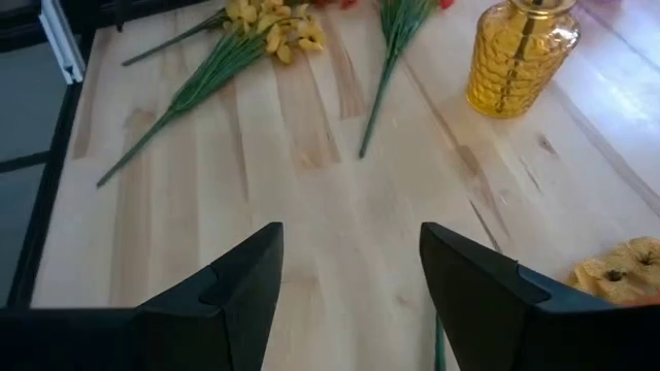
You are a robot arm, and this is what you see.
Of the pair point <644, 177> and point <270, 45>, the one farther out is point <270, 45>.
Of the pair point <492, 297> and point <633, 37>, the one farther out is point <633, 37>.
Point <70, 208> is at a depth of thirty-one centimetres.
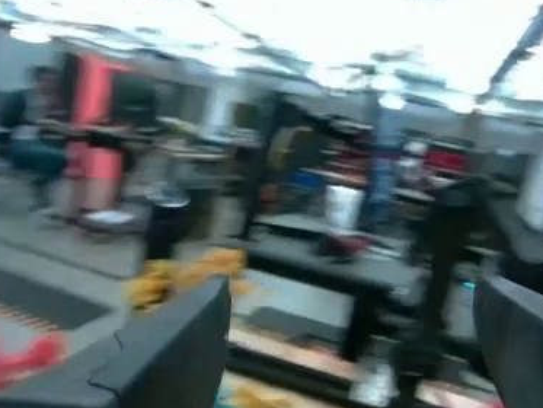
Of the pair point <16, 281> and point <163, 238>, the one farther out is point <16, 281>.
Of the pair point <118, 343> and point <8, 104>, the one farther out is point <8, 104>.
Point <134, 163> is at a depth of four hundred ten centimetres.
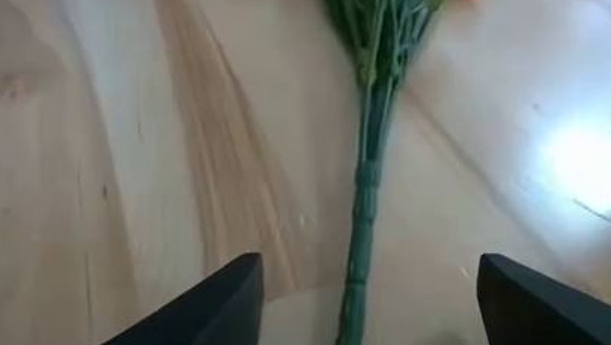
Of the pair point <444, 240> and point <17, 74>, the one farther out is point <17, 74>.
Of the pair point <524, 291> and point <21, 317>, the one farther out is point <21, 317>.
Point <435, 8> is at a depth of twenty-two centimetres.
